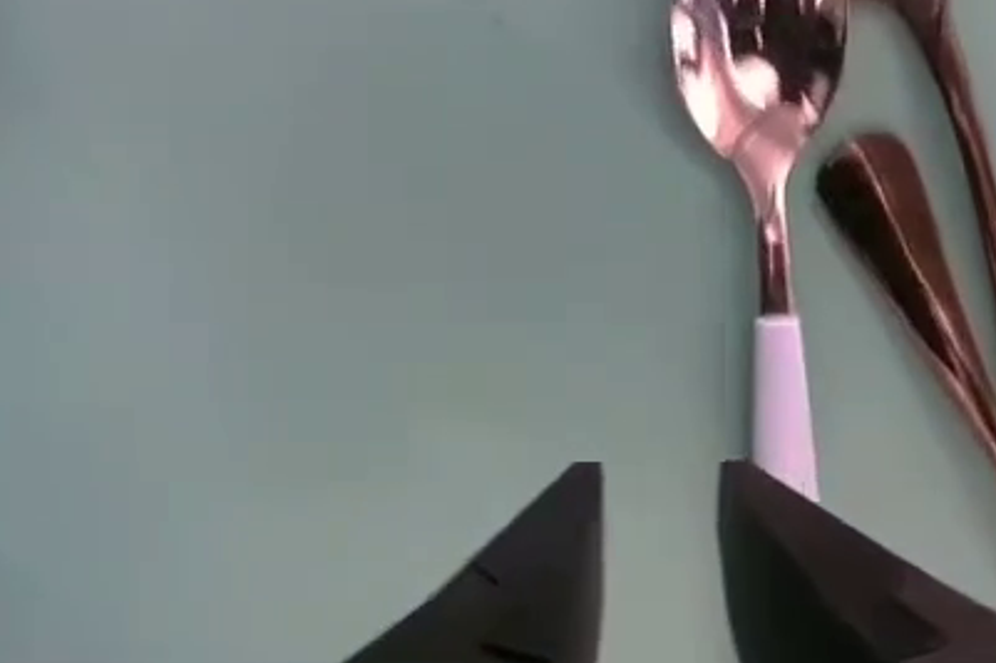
If the image is split into two equal columns numbered 0 and 1 from the left, which holds the pale-blue-handled spoon seen at (x=763, y=150), column 1 or column 0?
Column 1
Was the camera aimed too far right to have the pale-blue-handled spoon seen at (x=763, y=150) centred?
No
